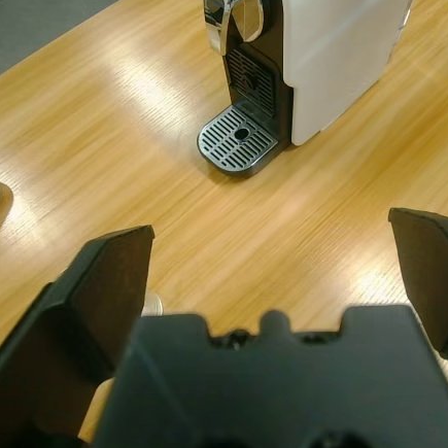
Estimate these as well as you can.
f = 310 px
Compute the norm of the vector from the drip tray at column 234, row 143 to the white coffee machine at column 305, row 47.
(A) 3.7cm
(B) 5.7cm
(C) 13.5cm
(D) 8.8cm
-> (C) 13.5cm
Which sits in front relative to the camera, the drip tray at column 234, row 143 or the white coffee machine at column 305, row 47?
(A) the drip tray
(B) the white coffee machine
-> (B) the white coffee machine
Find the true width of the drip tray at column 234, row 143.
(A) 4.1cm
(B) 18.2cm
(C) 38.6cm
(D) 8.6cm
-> (D) 8.6cm
